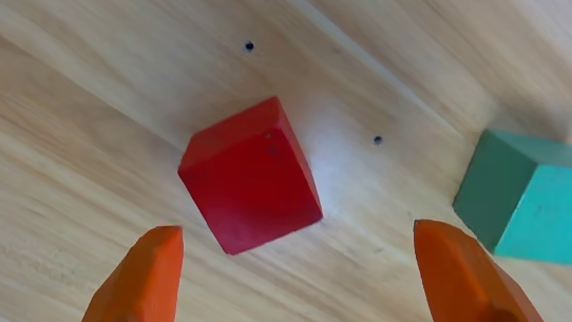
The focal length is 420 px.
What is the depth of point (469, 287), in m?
0.104
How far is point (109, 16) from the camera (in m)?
0.153
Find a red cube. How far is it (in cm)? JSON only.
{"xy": [245, 172], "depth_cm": 14.2}
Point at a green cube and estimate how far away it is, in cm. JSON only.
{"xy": [533, 199], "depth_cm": 15.2}
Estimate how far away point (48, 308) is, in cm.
22.1
